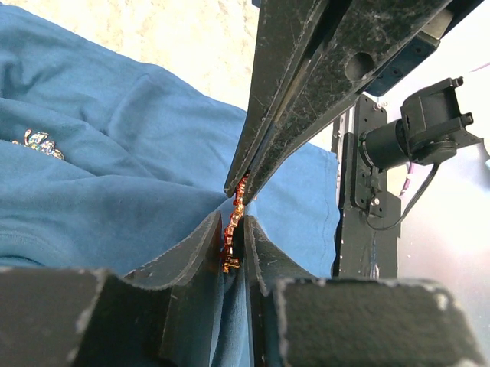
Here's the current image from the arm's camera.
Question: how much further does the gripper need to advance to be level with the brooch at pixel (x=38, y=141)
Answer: Roughly 8.7 centimetres

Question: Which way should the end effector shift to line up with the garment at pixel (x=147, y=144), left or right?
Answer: Left

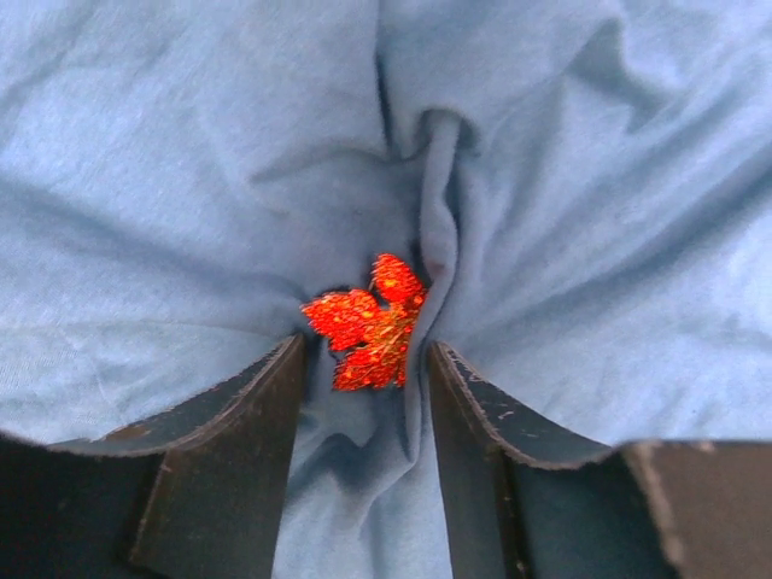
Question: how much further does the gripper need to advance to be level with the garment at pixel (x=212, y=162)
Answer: Roughly 3.5 centimetres

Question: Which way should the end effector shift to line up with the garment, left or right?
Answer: Left

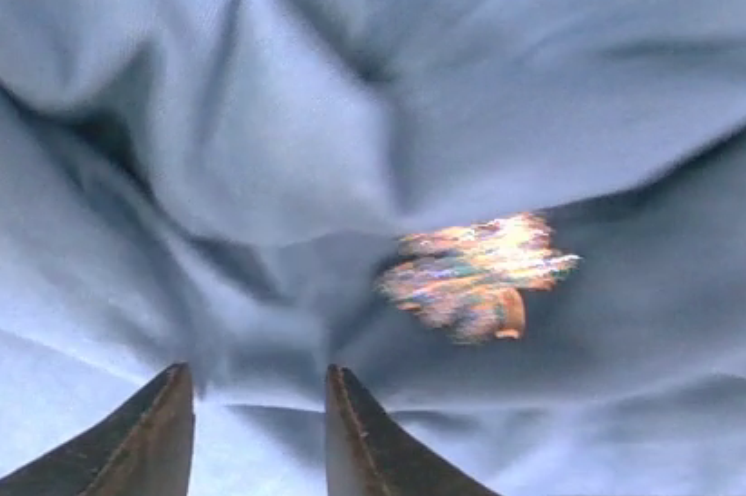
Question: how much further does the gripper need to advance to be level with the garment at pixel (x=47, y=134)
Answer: Roughly 2.9 centimetres

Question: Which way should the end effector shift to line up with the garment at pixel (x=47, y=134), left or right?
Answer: Left

